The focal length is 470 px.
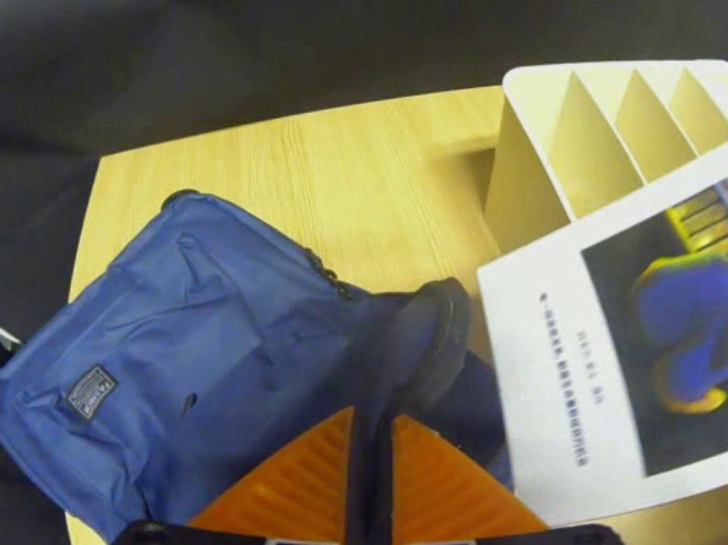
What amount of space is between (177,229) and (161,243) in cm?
2.0

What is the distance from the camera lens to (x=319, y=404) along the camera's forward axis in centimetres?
31.4

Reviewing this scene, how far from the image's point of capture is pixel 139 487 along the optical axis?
26.9cm

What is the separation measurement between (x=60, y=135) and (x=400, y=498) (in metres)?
0.622

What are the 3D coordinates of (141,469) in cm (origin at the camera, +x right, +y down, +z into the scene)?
(-15.8, 16.5, 27.8)

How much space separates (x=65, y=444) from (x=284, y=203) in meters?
0.378

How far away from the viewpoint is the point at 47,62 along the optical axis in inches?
14.71

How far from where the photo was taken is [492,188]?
1.538ft

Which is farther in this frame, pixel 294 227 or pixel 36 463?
pixel 294 227

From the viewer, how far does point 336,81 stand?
0.545m

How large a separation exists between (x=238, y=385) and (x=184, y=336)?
60 millimetres

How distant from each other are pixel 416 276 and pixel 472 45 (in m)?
0.356

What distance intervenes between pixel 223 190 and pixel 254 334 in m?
0.281

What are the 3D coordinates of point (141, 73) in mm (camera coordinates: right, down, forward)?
(-261, -257, 444)

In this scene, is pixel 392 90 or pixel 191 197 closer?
pixel 191 197

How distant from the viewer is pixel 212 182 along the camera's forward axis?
55.2 cm

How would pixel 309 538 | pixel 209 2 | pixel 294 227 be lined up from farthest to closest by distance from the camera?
pixel 294 227 > pixel 209 2 > pixel 309 538

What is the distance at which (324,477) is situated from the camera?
0.343 feet

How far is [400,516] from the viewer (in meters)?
0.089

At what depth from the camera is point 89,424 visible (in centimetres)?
28.5

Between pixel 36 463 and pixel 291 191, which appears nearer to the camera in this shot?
pixel 36 463

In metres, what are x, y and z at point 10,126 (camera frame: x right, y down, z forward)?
(-0.448, -0.196, 0.430)

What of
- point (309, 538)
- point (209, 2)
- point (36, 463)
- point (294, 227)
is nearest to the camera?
point (309, 538)
